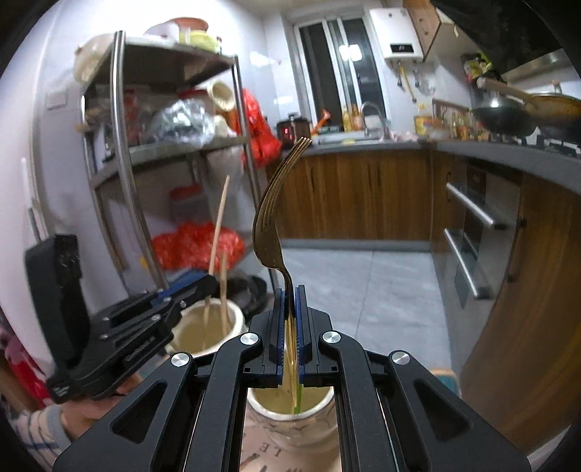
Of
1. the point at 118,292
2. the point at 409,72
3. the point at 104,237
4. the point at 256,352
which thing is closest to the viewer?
the point at 256,352

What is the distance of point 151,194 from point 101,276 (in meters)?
0.416

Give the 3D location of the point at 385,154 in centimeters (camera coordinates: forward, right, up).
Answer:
(128.3, 61.4, 55.6)

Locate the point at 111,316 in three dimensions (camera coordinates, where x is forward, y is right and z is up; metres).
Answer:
(0.137, -0.154, -0.065)

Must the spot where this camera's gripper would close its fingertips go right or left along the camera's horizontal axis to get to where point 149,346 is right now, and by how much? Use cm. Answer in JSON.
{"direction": "left", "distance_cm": 8.5}

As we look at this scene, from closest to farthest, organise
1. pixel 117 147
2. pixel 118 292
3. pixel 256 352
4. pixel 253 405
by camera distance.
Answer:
pixel 256 352, pixel 253 405, pixel 117 147, pixel 118 292

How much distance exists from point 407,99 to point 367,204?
3.515ft

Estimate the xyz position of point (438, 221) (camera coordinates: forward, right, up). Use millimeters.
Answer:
(1126, 882, 113)

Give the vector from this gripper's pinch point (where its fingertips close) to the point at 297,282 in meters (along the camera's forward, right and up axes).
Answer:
(1.294, 0.039, -0.236)

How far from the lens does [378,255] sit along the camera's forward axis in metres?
1.539

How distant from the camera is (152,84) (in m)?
0.671

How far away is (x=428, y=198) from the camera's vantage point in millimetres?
1274

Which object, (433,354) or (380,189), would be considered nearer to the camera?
(433,354)

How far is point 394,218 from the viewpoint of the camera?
143.4 centimetres

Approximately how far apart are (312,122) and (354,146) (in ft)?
2.998

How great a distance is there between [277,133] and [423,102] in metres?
1.295

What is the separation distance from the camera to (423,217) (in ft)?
4.396

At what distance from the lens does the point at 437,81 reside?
1.195 m

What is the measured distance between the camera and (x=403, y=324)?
0.922m

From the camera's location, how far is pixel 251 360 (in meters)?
0.072

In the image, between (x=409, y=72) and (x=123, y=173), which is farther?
(x=409, y=72)

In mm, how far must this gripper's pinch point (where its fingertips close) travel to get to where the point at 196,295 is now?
88

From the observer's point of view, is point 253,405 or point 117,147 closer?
point 253,405

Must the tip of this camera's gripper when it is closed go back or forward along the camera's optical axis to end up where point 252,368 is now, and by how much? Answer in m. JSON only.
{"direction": "back", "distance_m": 0.060}

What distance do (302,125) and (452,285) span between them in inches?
58.57

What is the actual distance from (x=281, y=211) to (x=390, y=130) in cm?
116.8

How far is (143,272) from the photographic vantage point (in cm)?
65.9
